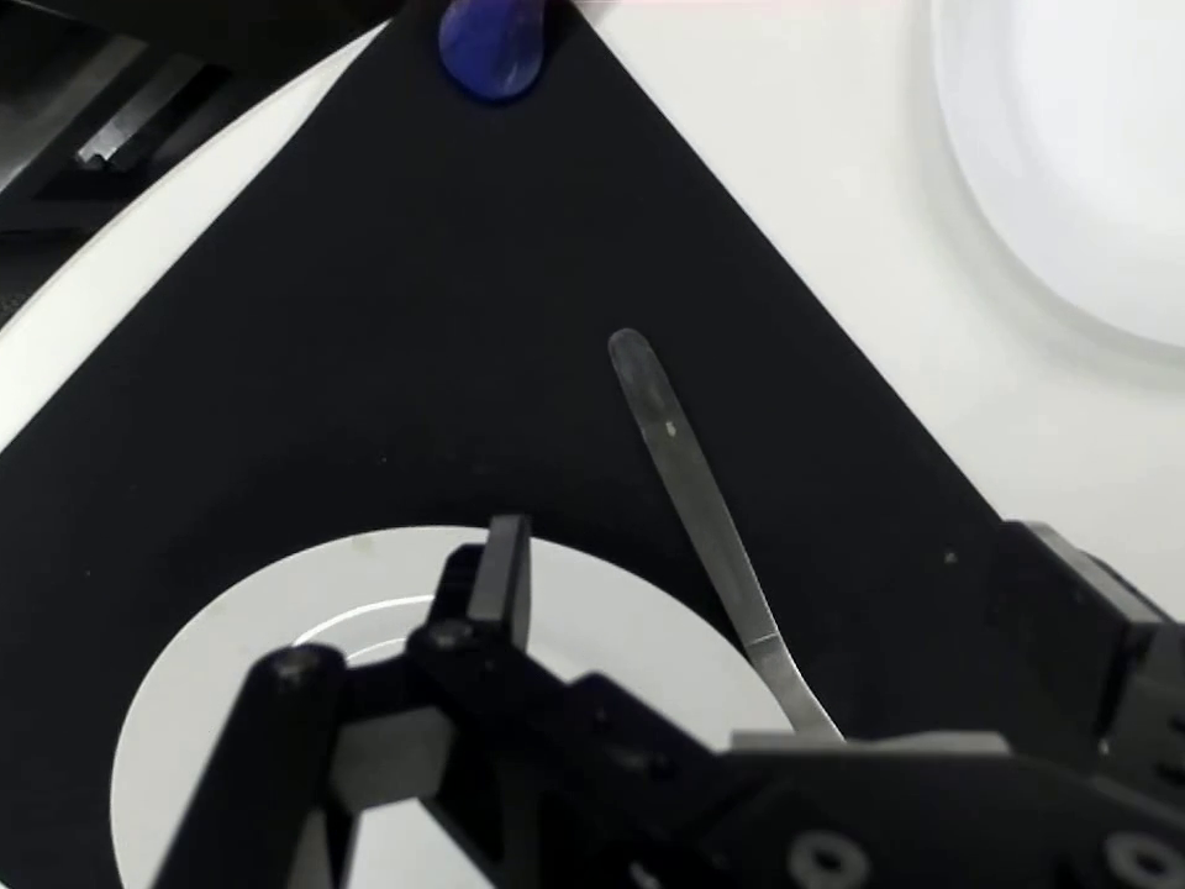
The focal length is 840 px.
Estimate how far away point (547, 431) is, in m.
0.269
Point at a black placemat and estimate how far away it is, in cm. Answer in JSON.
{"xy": [348, 384], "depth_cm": 26.8}
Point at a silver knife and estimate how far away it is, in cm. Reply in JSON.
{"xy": [644, 380], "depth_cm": 26.2}
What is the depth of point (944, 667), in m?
0.286
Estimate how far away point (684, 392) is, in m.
0.264
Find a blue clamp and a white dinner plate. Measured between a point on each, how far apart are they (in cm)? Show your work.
Blue clamp: pixel (507, 35), depth: about 22.9 cm
White dinner plate: pixel (1172, 125), depth: about 23.5 cm
Offset across the image: about 18.5 cm
Depth offset = 23.5 - 22.9 = 0.6 cm
Distance = sqrt(offset across the image^2 + depth offset^2) = sqrt(18.5^2 + 0.6^2) = 18.5 cm
